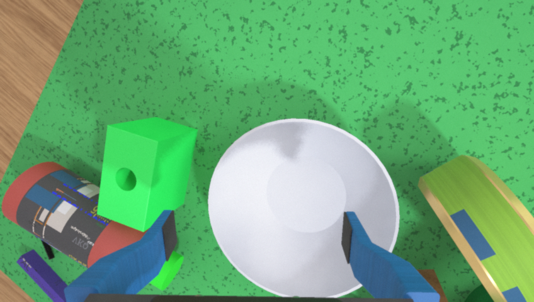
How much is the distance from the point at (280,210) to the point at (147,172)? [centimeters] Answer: 10.6
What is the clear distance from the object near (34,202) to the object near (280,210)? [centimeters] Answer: 5.0
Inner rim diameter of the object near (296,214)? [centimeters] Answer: 12.4
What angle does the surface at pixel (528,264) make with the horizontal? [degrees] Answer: 0
